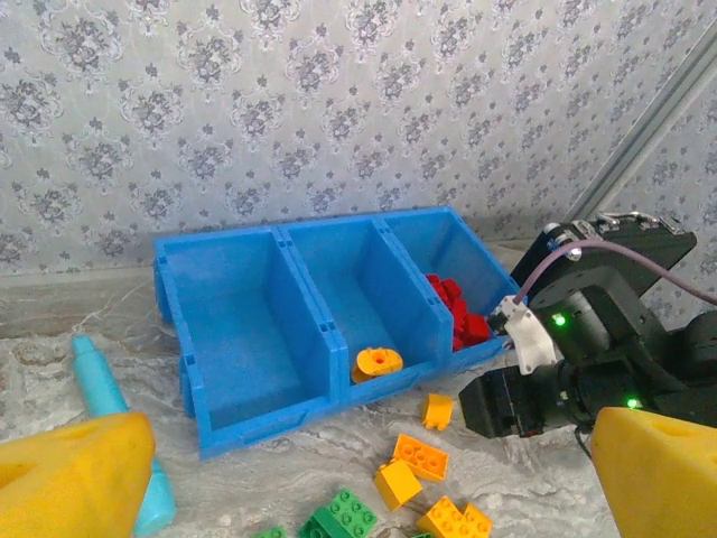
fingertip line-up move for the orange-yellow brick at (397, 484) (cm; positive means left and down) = -3.2, 34.2
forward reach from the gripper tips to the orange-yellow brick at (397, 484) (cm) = 25.9
